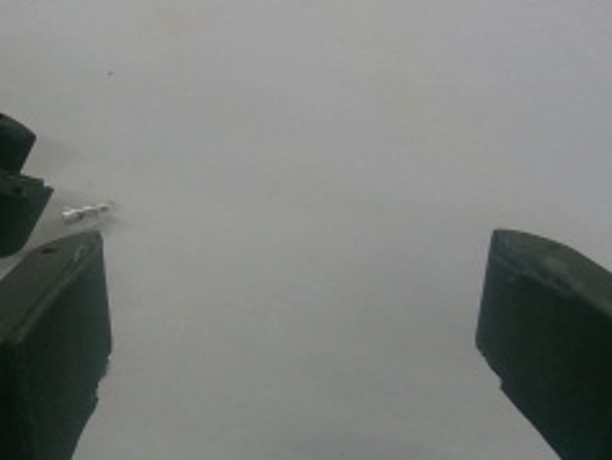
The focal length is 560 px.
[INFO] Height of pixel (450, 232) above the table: 0.000 m.
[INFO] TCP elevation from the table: 0.050 m.
